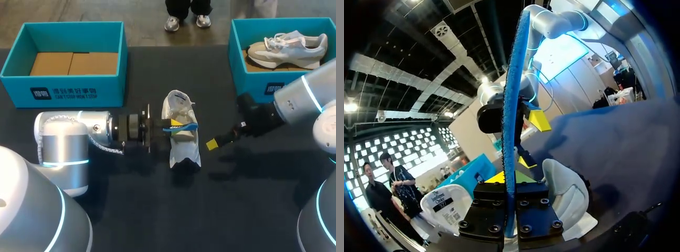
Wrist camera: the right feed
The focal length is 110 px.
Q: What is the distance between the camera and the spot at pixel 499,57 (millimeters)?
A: 5382 millimeters
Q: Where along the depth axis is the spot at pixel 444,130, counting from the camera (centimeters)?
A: 702.8 centimeters
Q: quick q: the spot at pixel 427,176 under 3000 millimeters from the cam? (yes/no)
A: No
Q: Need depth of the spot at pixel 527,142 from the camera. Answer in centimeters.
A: 86.0 centimeters
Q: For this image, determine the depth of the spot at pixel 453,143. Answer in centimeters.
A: 690.4 centimeters
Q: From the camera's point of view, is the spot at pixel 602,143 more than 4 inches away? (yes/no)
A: Yes
